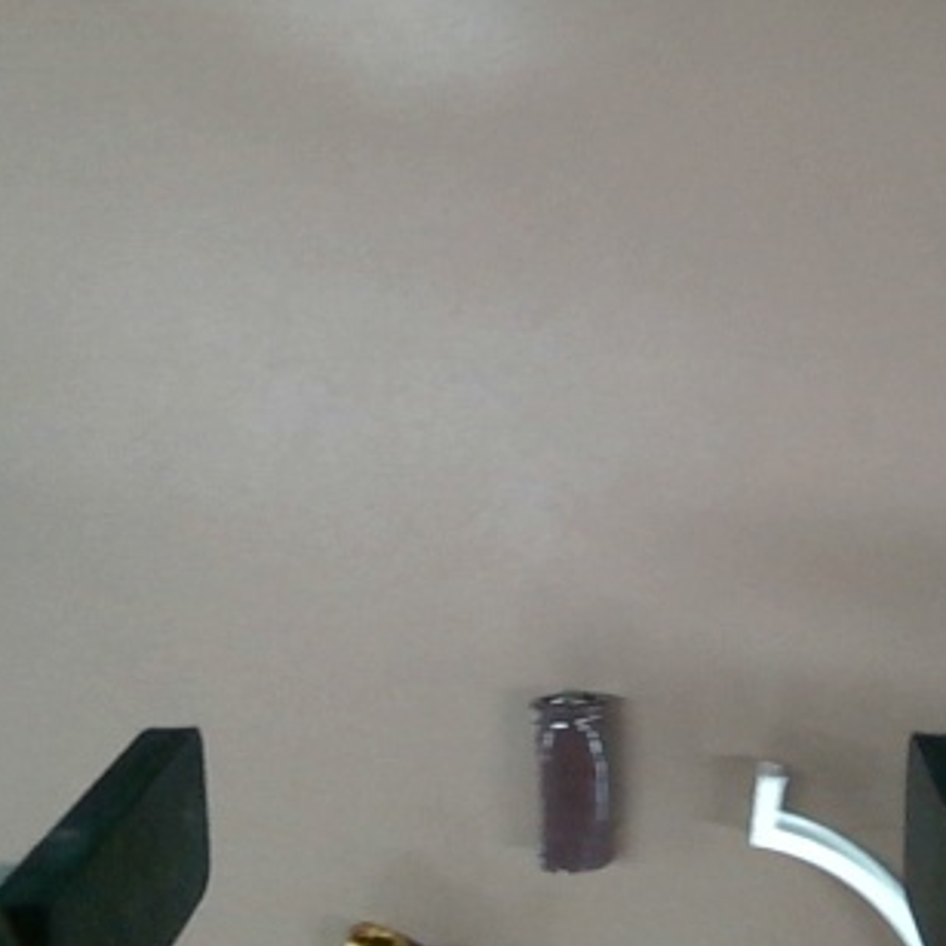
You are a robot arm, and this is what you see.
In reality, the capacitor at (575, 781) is 32 millimeters wide.
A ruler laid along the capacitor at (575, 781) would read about 65 millimeters.
